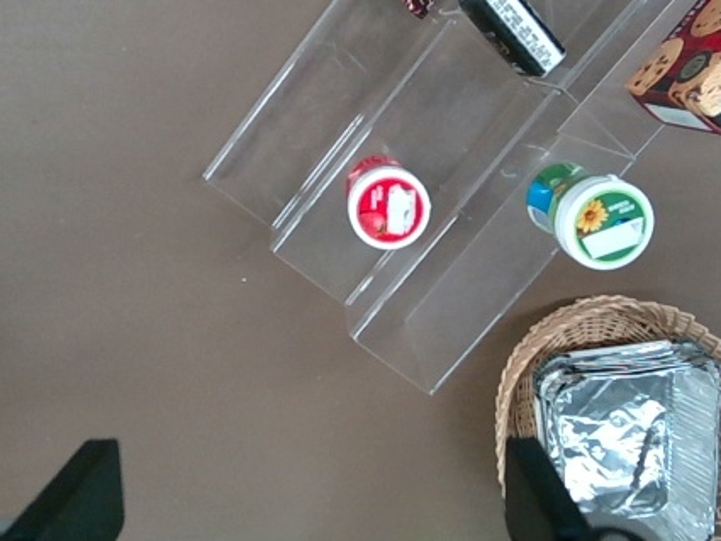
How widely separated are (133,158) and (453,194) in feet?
0.93

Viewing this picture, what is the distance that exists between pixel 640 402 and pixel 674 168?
21.6 centimetres

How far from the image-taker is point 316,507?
27.51 inches

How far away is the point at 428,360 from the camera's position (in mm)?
563

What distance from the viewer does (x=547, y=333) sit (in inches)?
24.25

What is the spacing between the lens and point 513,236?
0.54 meters

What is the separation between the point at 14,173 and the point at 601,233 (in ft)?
1.59

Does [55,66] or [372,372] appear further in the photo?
[372,372]

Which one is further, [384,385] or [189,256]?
[384,385]

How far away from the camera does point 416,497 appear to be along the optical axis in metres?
0.70

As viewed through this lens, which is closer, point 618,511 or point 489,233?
point 489,233

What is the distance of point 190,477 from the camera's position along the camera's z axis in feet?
2.23

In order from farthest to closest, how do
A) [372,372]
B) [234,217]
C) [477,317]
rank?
[372,372], [234,217], [477,317]

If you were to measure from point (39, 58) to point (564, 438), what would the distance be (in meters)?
0.57

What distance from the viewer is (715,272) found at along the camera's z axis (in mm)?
650

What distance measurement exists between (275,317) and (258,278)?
4.1cm

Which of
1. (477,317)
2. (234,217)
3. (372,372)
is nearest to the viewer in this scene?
(477,317)

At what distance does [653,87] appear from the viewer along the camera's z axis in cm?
39.9

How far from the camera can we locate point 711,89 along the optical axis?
1.167 ft

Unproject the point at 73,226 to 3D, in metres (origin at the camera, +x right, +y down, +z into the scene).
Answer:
(-0.255, -0.040, 0.599)

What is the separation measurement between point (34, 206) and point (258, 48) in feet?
0.79

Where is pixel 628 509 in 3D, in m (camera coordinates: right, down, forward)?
(0.249, 0.221, 0.651)

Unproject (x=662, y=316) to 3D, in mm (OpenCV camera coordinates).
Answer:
(273, 41, 617)
